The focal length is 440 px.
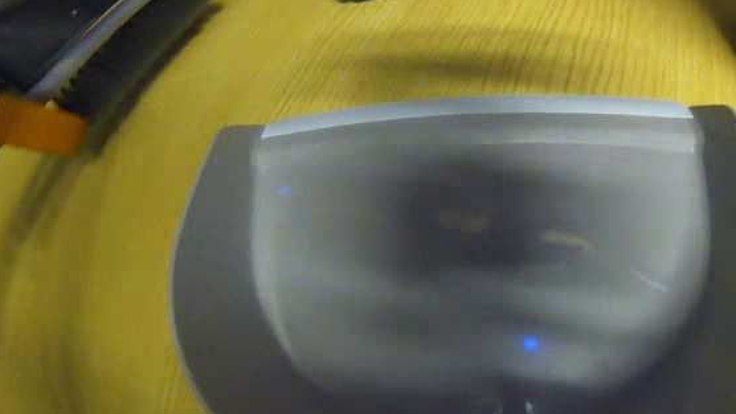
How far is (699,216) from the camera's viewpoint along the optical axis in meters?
0.119

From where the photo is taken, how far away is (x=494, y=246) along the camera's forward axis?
13.8cm

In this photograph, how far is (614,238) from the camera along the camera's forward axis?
127 millimetres

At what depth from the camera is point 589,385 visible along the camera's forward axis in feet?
0.363

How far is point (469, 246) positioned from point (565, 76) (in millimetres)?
98

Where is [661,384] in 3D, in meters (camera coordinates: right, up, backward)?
(0.092, -0.061, -0.099)

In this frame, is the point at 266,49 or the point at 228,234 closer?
the point at 228,234

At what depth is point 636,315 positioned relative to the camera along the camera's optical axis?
11.5 centimetres

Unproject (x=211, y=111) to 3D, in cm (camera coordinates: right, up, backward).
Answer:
(-8.7, 6.2, -21.8)

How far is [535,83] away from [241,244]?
14.0 centimetres

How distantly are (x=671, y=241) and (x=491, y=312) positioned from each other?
7.2cm

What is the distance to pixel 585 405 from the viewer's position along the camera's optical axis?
0.356 feet

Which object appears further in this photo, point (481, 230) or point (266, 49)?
point (266, 49)

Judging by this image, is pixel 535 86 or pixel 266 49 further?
pixel 266 49

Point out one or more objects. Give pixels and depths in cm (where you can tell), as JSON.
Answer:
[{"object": "dustpan", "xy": [481, 295], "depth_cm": 13.4}, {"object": "broom", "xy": [123, 50]}]

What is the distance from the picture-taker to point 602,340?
115 mm

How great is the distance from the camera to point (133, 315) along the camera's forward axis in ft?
0.601

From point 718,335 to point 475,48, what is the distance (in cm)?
16.8
